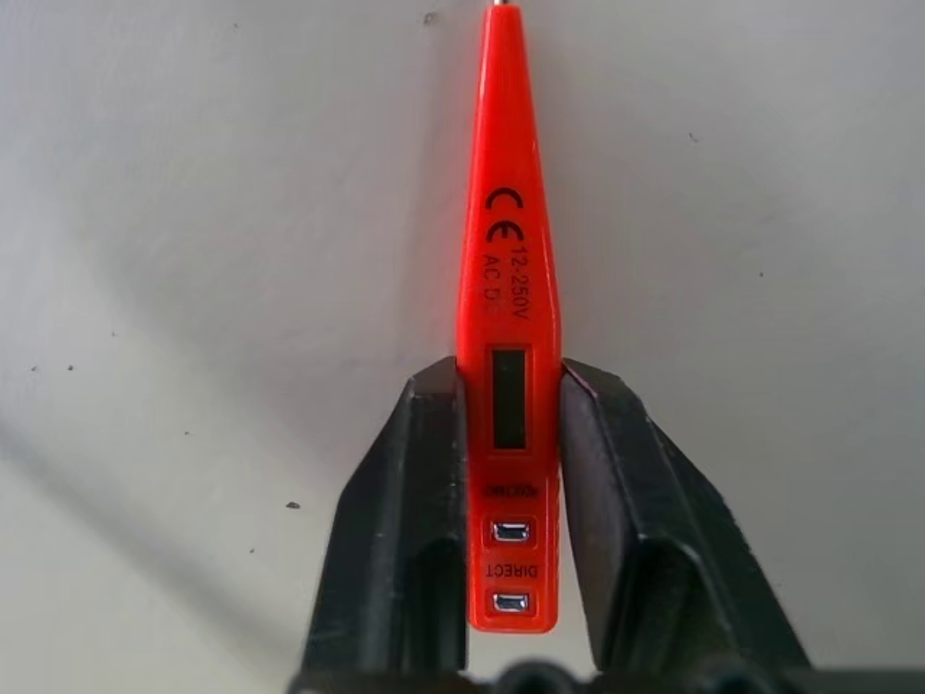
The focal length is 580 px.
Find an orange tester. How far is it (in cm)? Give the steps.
Position in the image: (509, 347)
Edges: (458, 316), (558, 316)
Apparent span = 558 − 458 = 100 px
Physical span ≈ 1.6 cm
Distance from the camera = focal length × physical span ÷ apparent span = 580 × 1.6 ÷ 100 = 9.3 cm
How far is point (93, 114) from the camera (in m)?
0.09
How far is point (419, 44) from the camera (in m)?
0.09
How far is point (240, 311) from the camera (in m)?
0.10
